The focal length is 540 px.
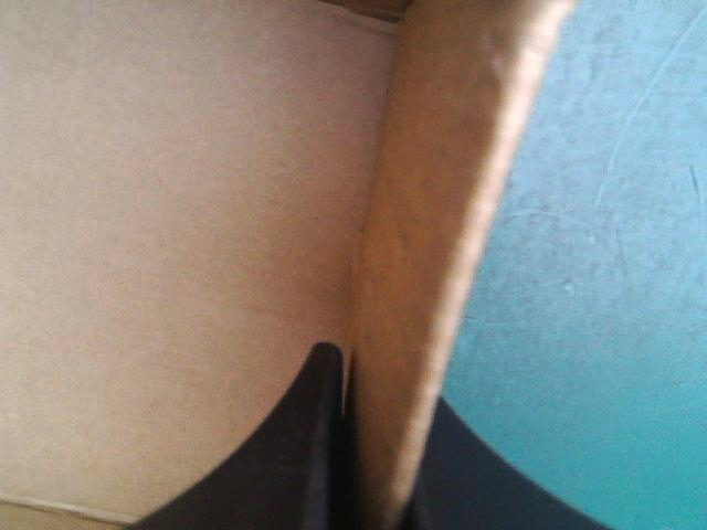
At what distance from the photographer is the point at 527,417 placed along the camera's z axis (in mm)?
176

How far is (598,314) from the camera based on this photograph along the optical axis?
16.8cm

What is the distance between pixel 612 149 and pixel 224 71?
0.365 ft

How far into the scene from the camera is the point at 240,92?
150 millimetres

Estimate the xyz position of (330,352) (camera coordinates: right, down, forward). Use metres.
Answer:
(-0.004, 0.023, 0.112)

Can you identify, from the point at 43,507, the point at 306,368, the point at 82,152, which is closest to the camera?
the point at 306,368

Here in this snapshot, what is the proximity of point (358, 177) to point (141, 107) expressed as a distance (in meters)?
0.063

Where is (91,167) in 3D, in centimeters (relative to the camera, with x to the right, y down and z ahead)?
(-7.4, -2.0, 15.5)

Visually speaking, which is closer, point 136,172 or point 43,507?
point 136,172

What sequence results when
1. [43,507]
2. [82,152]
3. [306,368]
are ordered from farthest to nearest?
[43,507] → [82,152] → [306,368]

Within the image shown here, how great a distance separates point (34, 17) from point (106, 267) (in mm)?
70

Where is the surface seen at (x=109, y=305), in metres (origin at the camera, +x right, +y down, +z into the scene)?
(-0.073, 0.020, 0.165)

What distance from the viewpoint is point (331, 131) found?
0.502 ft

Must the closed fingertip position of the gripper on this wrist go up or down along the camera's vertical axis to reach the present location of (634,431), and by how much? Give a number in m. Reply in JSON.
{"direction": "down", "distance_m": 0.030}

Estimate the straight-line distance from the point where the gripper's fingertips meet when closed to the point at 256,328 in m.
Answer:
0.054

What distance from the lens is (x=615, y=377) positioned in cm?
17.3

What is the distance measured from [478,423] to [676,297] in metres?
0.072

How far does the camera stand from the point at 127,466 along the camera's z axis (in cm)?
17.8

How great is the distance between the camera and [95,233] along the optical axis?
159mm

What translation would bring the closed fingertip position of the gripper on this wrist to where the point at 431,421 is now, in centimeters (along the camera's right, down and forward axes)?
(1.1, -0.4, -3.9)

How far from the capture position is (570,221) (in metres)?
0.162

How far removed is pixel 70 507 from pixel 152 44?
15.1cm

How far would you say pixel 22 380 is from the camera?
0.562 ft

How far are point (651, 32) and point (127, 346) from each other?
0.577 feet

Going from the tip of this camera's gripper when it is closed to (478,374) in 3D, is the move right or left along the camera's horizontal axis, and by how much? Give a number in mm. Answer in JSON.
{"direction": "right", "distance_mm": 38}

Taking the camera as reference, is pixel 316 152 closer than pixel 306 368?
No
